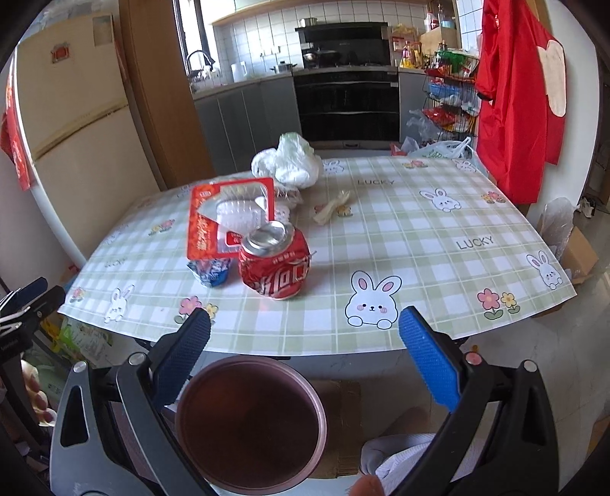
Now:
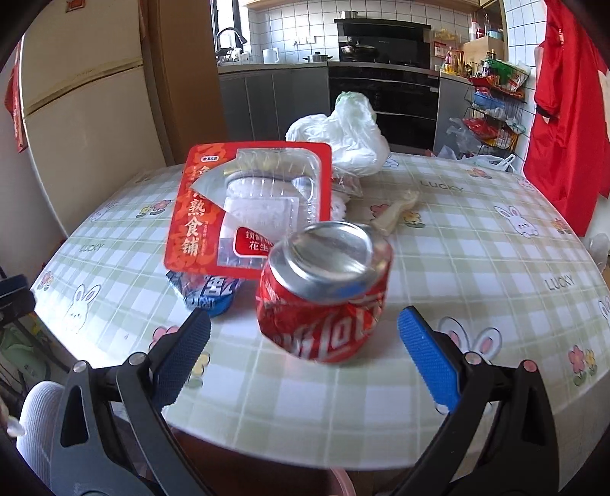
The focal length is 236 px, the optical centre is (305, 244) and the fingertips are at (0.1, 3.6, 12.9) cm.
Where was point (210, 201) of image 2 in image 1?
[209, 218]
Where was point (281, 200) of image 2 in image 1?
[250, 212]
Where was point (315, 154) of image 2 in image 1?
[265, 184]
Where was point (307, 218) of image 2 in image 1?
[263, 221]
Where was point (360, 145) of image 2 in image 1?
[298, 169]
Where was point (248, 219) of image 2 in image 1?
[232, 226]
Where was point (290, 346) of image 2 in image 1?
[259, 288]
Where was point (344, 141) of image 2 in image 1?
[288, 167]
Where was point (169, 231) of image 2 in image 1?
[188, 238]
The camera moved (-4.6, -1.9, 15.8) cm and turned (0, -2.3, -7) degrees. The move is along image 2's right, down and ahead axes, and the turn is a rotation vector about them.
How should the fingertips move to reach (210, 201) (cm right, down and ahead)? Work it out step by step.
In image 1: (209, 218)
Lens distortion: too large to triangulate
Depth by eye ≈ 19.3 cm
Right of the camera ≈ -8.4 cm
Down from the camera ≈ -3.8 cm
Offset = (right, down, depth) − fingertips = (-8.4, -3.8, 19.3) − (0.1, 3.6, 12.9) = (-8.5, -7.4, 6.4) cm
Would closing now pinch that exact spot? no
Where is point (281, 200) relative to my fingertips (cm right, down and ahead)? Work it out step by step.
In image 1: (250, 212)
Lens distortion: too large to triangulate
Depth by eye ≈ 20.0 cm
Right of the camera = (x − centre x) × depth ÷ focal length = (281 − 305) × 20.0 ÷ 236 = -2.0 cm
Down from the camera = (y − centre y) × depth ÷ focal length = (200 − 244) × 20.0 ÷ 236 = -3.7 cm
Offset = (right, down, depth) − fingertips = (-2.0, -3.7, 20.0) − (0.1, 3.6, 12.9) = (-2.1, -7.3, 7.1) cm
Would closing now pinch that exact spot? no
